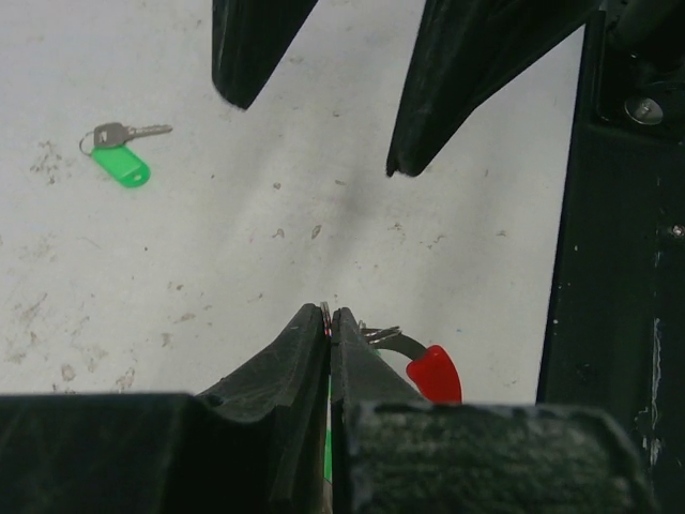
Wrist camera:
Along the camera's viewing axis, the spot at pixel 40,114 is 13.4 in out.
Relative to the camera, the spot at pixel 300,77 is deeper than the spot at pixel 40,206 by 2.5 in.
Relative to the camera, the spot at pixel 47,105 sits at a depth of 13.5 in.
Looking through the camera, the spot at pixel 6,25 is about 14.9 in away.
